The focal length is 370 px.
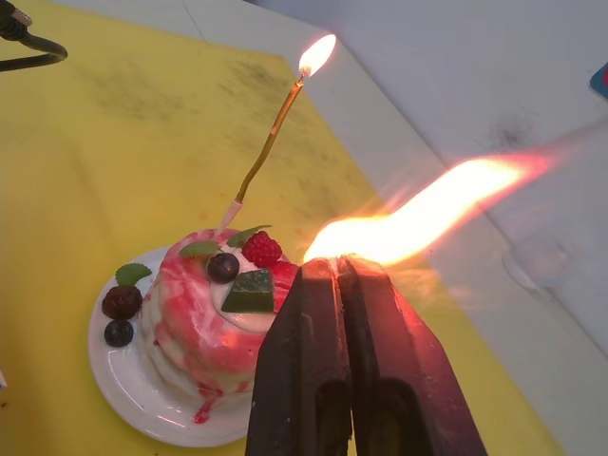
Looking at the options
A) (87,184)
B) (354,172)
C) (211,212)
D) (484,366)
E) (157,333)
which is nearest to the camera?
(157,333)

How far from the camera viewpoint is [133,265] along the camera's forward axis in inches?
8.81

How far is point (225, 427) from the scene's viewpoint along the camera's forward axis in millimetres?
196

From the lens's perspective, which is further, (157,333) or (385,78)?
(385,78)

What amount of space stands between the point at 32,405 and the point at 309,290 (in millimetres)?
176

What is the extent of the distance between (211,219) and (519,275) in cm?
47.2

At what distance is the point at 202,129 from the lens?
37.0 cm

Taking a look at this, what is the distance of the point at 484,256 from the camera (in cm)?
53.9

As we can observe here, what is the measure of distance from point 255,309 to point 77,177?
181mm

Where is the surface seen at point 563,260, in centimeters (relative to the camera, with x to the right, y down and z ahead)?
(38.3, 4.9, 53.3)

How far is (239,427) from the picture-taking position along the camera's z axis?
200mm

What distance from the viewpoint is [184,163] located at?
1.072 feet

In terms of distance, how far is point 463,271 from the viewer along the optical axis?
47.7 cm

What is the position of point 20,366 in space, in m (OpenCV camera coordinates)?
(-0.136, 0.068, 0.180)

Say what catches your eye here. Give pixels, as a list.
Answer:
- burning match (328, 255)

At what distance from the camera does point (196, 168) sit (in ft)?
1.080

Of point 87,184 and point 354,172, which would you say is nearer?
point 87,184

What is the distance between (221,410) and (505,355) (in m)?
0.348
